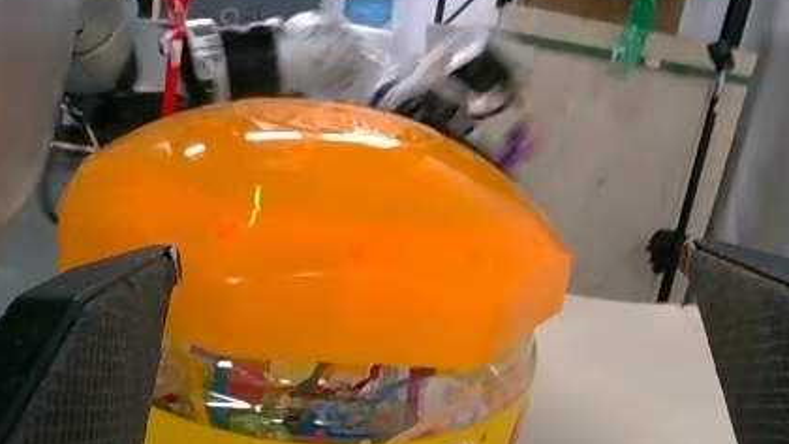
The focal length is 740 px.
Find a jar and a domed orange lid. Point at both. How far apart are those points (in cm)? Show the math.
Jar: at (369, 283), depth ~ 15.9 cm
Domed orange lid: at (344, 236), depth ~ 16.3 cm
Offset across the image ~ 1.1 cm
Depth offset = 16.3 - 15.9 = 0.4 cm
Total distance = sqrt(offset across the image**2 + depth offset**2) = sqrt(1.1**2 + 0.4**2) = 1.2 cm
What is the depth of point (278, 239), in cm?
16.0
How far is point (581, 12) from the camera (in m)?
1.203
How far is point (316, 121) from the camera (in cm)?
20.6
